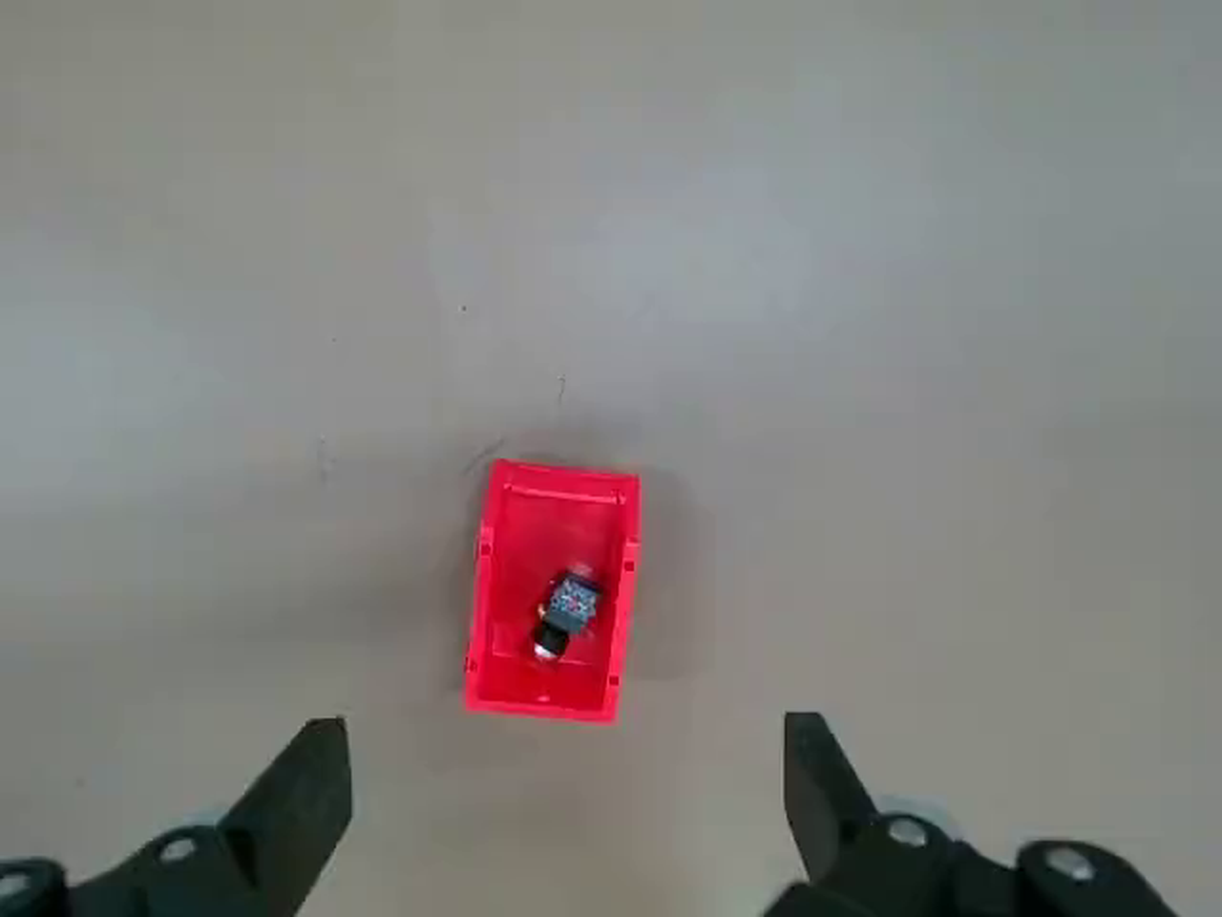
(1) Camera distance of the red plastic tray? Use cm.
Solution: 58.2 centimeters
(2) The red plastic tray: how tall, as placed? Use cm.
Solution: 9.5 centimeters
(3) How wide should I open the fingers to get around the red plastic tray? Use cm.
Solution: 11.0 centimeters
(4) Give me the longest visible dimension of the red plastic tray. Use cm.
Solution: 17.9 centimeters
